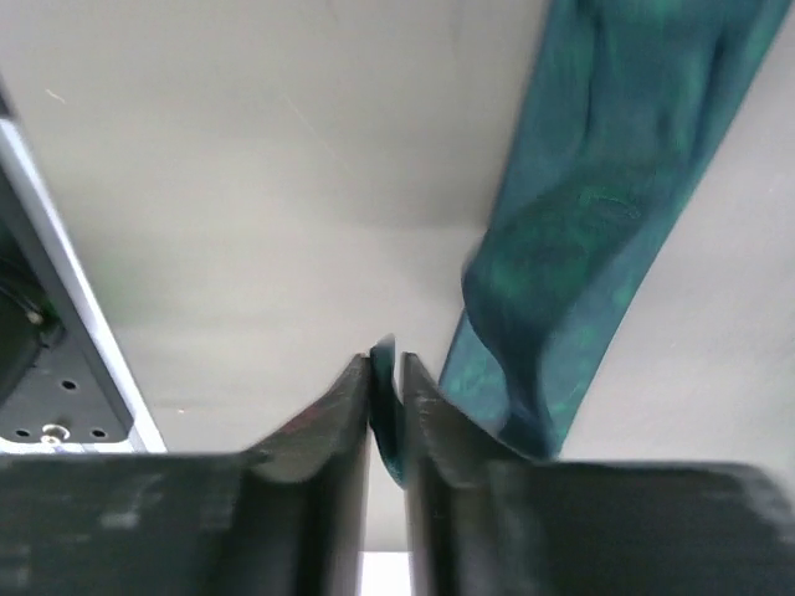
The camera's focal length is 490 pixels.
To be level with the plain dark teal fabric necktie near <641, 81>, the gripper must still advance 7 cm.
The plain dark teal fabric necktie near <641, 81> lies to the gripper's right.
